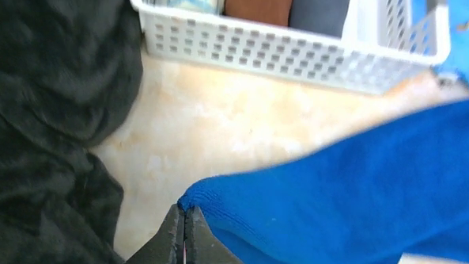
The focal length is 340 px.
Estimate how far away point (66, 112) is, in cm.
23.6
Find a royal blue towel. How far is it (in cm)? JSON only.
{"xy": [405, 189], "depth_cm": 34.3}
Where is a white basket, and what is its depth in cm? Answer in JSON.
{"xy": [363, 63], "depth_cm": 32.6}
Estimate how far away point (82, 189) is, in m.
0.282
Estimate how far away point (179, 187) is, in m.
0.341
